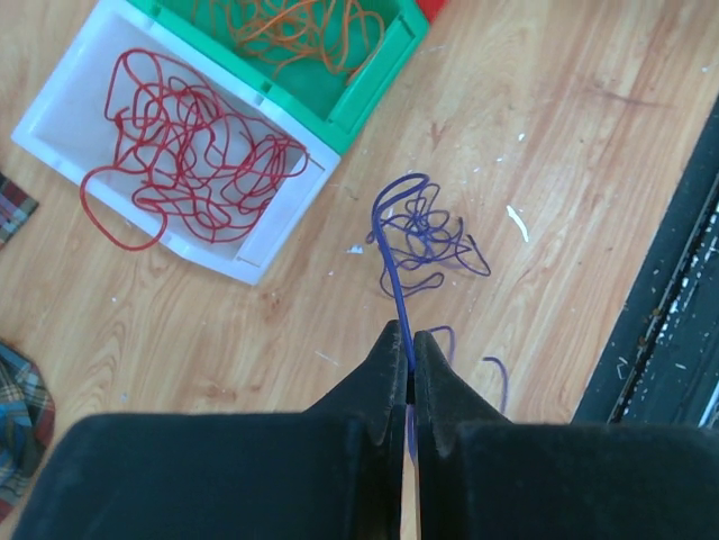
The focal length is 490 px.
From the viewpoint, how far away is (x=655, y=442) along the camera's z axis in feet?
0.104

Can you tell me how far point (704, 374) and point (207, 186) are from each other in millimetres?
446

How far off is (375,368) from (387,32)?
1.044 feet

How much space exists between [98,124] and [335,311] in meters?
0.221

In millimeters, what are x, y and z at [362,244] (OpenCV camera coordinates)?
(3, -21, 408)

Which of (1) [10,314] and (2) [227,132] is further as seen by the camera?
(1) [10,314]

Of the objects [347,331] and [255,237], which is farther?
[347,331]

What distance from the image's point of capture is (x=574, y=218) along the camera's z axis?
38.9 cm

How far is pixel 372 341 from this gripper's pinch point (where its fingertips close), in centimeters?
26.4

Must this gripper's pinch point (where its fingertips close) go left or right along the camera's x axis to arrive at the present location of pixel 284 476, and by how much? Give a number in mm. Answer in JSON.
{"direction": "left", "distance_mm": 21}

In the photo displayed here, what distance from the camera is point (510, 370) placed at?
398mm

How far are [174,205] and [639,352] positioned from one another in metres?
0.401

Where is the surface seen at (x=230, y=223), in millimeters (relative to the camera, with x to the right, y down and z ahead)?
(-104, -38, 412)

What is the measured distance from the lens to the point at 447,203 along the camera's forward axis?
400 mm

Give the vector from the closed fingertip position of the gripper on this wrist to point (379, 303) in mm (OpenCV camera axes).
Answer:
(1, 8, 260)

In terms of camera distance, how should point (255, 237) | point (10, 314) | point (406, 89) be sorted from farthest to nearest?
point (10, 314) → point (406, 89) → point (255, 237)

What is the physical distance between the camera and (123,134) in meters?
0.384

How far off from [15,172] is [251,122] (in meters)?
0.204

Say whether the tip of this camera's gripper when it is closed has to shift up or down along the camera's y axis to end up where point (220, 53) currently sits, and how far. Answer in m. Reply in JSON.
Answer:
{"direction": "up", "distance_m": 0.164}

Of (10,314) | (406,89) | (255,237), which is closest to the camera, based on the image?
(255,237)

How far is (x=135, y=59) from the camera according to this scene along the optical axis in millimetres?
362

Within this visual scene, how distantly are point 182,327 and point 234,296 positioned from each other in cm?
5.1

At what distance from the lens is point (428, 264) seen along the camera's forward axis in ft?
1.321

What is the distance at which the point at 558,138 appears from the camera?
38.9 cm

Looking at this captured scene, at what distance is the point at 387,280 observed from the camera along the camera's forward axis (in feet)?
1.334

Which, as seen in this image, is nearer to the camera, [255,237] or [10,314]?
[255,237]

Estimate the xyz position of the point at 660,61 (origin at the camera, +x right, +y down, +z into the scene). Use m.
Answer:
(0.251, -0.175, 0.379)
